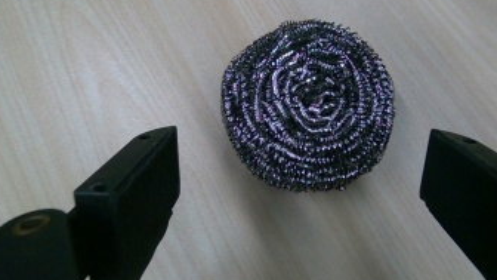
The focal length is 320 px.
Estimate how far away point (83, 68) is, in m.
0.148
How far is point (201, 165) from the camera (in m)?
0.140
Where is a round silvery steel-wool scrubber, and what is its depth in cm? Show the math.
Pixel: (309, 110)
Edge pixels: (222, 105), (392, 105)
Size in the image = 392 - 222 = 170 px
True size: about 5.7 cm
Distance from the camera = focal length * true size / size in the image = 320 * 5.7 / 170 = 10.7 cm
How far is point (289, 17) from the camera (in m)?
0.147
